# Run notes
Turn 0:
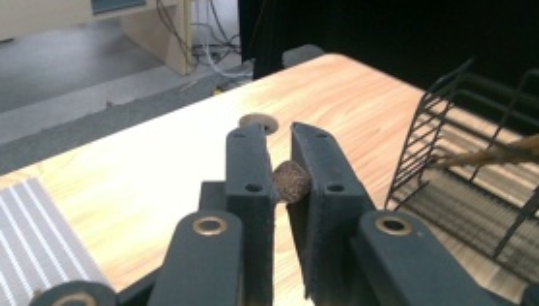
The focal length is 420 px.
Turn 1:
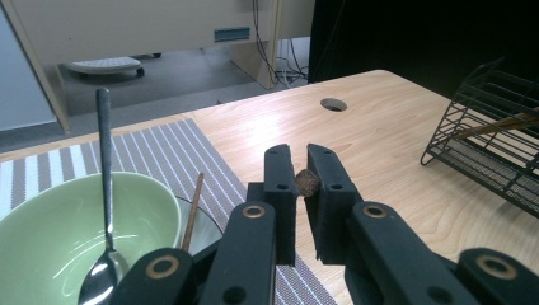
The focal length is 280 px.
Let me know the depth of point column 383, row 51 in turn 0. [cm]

150

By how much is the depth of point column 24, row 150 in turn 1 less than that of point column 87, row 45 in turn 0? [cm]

166

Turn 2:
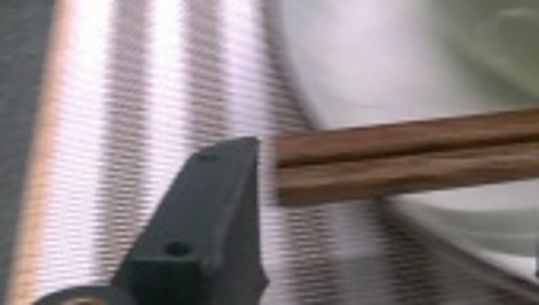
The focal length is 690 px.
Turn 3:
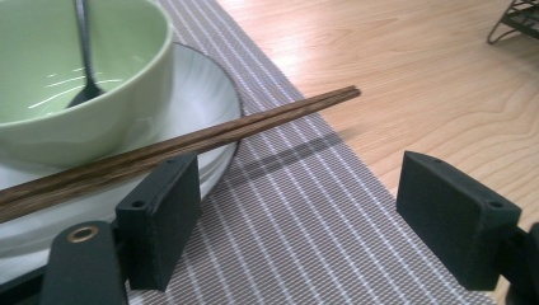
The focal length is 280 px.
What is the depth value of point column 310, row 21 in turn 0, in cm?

170

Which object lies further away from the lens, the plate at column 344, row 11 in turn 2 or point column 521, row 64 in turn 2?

plate at column 344, row 11 in turn 2

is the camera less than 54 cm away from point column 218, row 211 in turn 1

yep

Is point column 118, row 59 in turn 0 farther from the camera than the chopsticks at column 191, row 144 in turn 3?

yep

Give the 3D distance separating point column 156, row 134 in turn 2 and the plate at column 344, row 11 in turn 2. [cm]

6

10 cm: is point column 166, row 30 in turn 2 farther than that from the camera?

yep

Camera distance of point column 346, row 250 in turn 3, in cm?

15

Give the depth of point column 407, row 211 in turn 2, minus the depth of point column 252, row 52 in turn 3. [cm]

-14

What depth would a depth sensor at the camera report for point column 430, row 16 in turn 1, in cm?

123

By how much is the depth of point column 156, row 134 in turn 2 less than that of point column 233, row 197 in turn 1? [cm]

12

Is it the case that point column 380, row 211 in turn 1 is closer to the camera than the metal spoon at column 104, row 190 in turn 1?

yep

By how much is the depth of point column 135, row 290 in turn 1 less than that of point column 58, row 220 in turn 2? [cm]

13

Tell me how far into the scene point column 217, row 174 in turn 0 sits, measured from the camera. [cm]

43

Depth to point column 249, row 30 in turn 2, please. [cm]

22

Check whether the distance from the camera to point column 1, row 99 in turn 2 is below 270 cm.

yep

